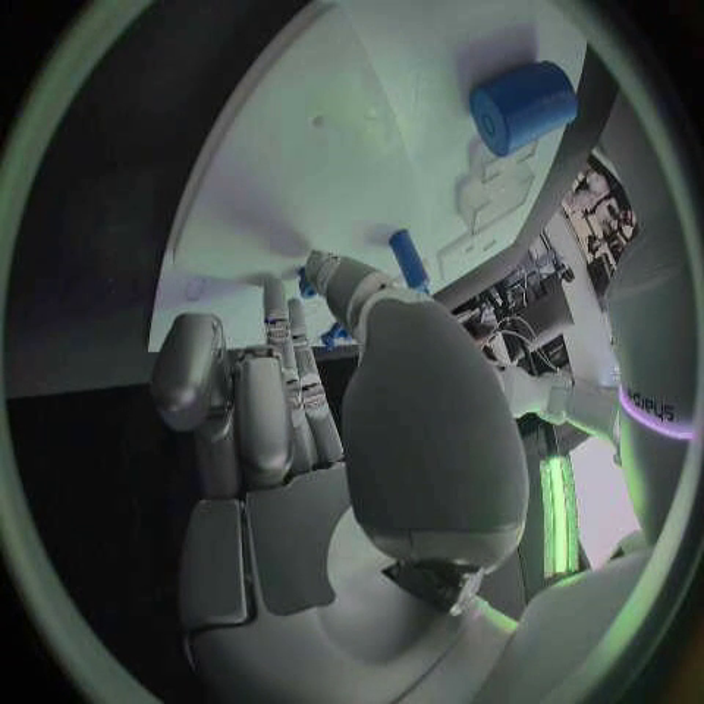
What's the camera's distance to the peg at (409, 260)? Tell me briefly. The estimated depth of the peg at (409, 260) from the camera is 5 in.
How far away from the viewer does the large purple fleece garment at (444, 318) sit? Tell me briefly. I can't find the large purple fleece garment in this picture.
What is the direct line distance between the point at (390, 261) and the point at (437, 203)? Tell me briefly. Straight-line distance, the point at (390, 261) to the point at (437, 203): 3 in.
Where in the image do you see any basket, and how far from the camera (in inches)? I don't see the basket anywhere in the frame.
